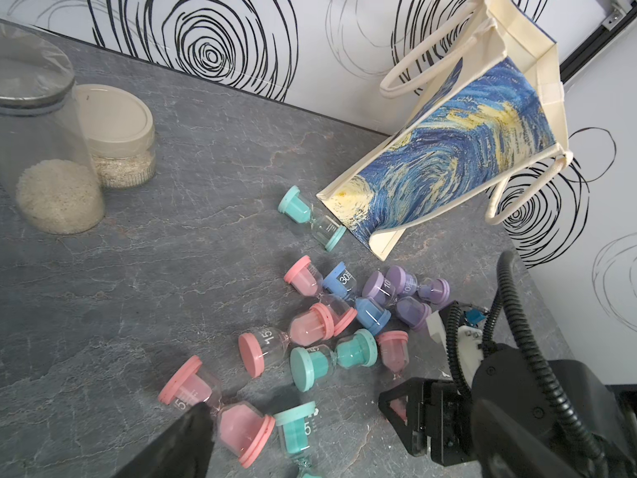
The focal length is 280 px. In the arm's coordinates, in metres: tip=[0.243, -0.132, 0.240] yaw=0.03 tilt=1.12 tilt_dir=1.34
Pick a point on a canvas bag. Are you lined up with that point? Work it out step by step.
Canvas bag: pixel (486, 123)
Going straight down, the gripper lands at: (229, 435)
Error right in the picture ≈ 0.199 m
Error up in the picture ≈ 0.298 m
Picture right, in the arm's axes = (cos(yaw), sin(yaw)) = (cos(0.03), sin(0.03)) = (1.000, 0.030)
Picture up, in the arm's axes = (-sin(yaw), cos(yaw)) = (-0.030, 1.000)
Move = error right · picture right + error up · picture up = 0.199 · (1.000, 0.030) + 0.298 · (-0.030, 1.000) = (0.190, 0.304) m
Target = tip + move = (0.243, -0.132) + (0.190, 0.304) = (0.433, 0.172) m
Distance to move = √(0.190² + 0.304²) = 0.358 m
Lined up (within 0.02 m)? 0.358 ≥ 0.02, so no
